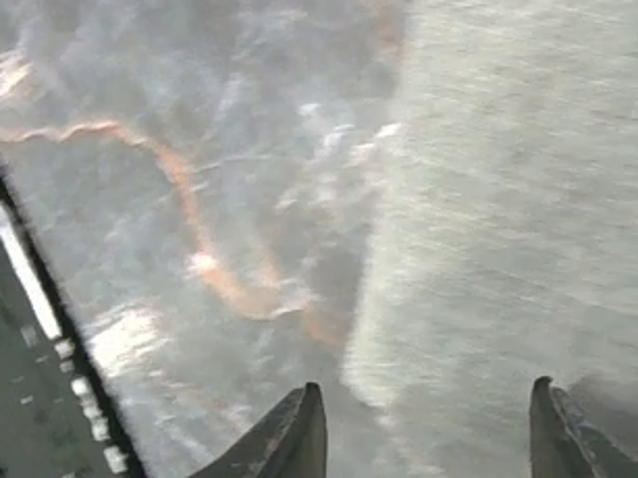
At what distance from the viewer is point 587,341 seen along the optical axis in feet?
0.51

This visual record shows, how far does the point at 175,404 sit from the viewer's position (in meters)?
0.23

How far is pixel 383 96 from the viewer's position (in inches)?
7.96

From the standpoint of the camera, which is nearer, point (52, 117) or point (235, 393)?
point (235, 393)

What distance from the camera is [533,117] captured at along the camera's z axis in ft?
0.52

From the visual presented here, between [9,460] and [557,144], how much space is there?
0.18 meters

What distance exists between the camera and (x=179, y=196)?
229 millimetres

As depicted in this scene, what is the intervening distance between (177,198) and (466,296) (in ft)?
0.29

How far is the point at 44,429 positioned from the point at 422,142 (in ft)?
0.47

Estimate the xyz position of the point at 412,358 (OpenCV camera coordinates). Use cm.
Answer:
(1.9, 2.4, 17.9)

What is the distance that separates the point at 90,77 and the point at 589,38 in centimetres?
13.6

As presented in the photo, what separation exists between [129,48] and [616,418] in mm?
150

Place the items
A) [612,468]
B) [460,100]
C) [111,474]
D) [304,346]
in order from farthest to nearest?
[111,474]
[304,346]
[460,100]
[612,468]

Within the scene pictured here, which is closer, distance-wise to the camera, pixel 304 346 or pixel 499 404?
pixel 499 404

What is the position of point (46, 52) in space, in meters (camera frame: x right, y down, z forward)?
(-0.069, -0.047, 0.247)

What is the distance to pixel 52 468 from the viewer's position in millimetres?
252

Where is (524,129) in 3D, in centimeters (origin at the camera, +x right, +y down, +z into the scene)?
(3.7, -1.9, 15.9)

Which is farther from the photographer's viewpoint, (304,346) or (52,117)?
(52,117)

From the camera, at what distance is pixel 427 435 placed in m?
0.20

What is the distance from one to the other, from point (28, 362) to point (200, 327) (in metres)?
0.06

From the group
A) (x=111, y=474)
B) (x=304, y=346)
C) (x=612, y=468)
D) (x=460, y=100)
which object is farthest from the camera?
(x=111, y=474)

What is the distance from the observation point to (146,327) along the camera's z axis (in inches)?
9.29

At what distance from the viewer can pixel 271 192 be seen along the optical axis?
0.22 m
